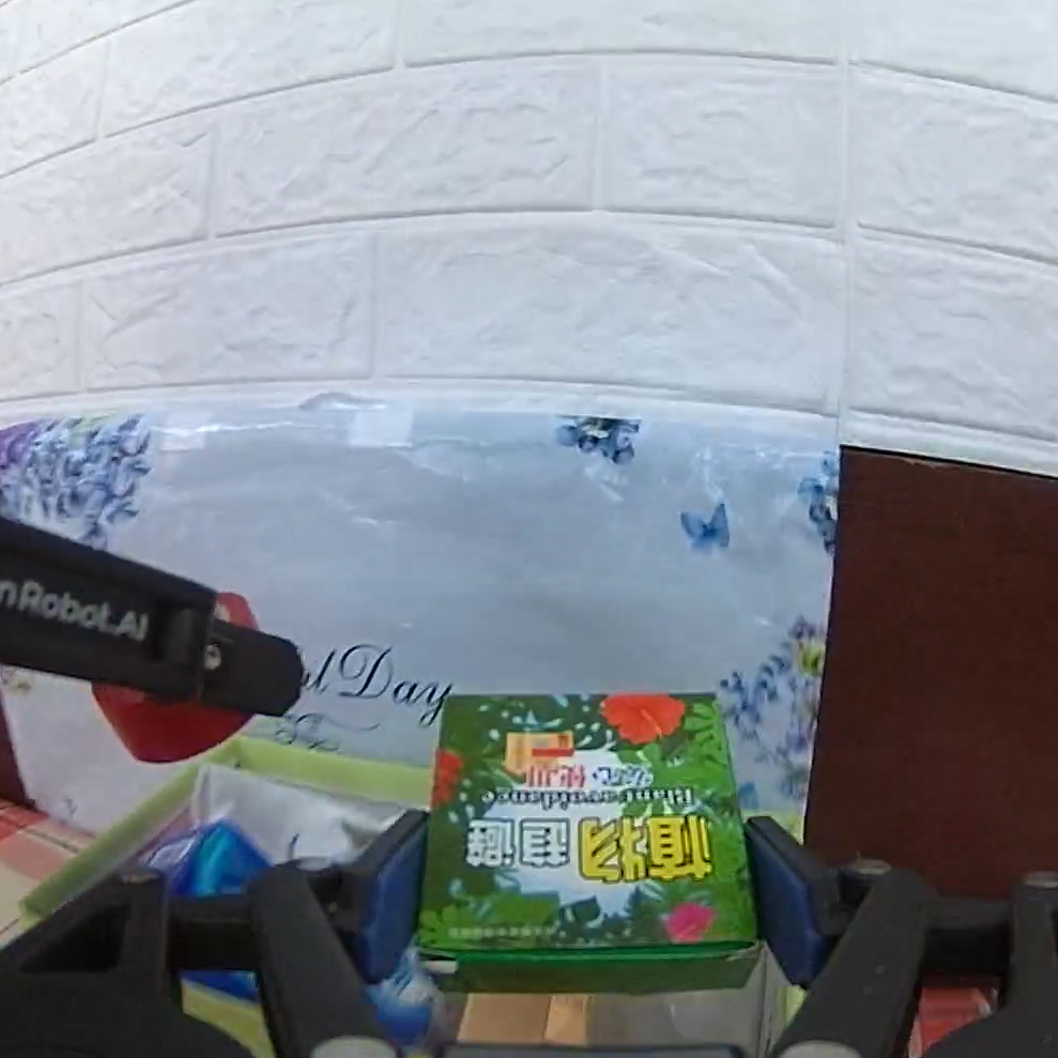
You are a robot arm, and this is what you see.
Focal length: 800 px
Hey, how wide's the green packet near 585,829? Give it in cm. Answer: Maybe 5.3 cm.
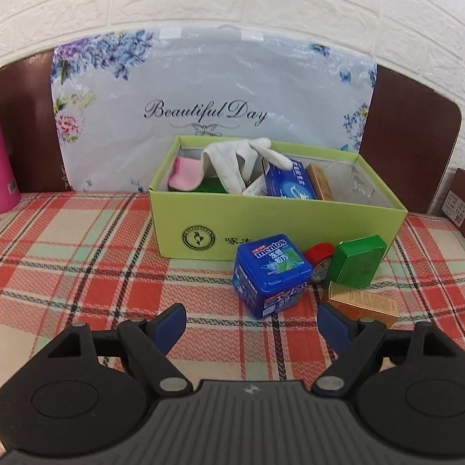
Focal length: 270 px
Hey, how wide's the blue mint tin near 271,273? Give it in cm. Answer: Maybe 7.2 cm.
